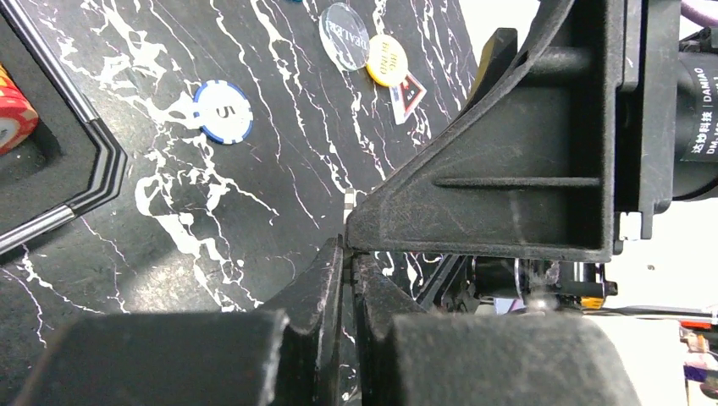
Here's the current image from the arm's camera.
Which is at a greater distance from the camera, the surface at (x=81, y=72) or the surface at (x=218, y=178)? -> surface at (x=218, y=178)
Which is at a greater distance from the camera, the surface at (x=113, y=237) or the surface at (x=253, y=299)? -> surface at (x=253, y=299)
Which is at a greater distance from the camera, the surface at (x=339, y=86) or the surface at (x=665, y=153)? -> surface at (x=339, y=86)
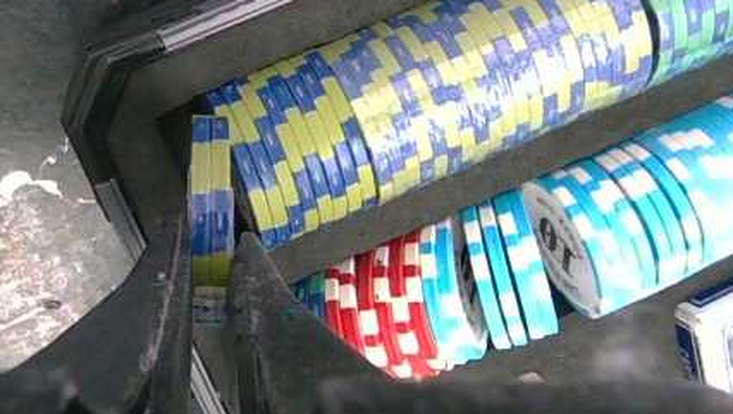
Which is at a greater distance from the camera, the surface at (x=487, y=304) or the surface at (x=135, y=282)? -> surface at (x=487, y=304)
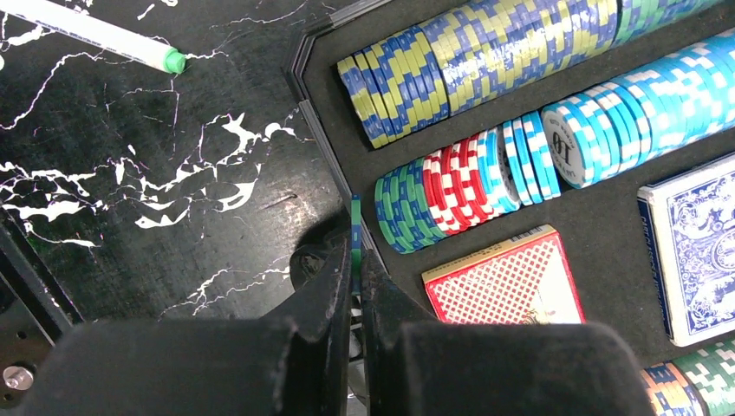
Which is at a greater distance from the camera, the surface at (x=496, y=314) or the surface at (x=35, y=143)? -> surface at (x=35, y=143)
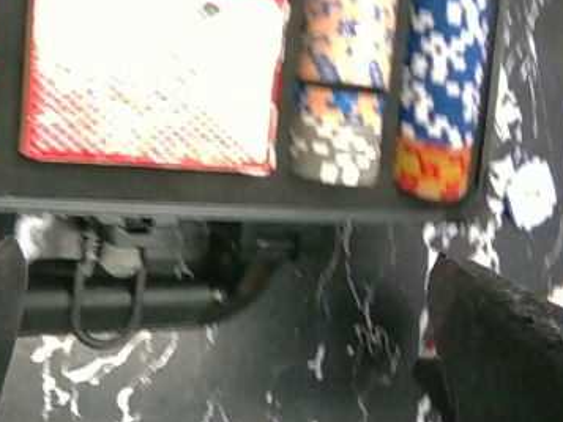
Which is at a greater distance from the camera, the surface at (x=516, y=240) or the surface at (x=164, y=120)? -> surface at (x=516, y=240)
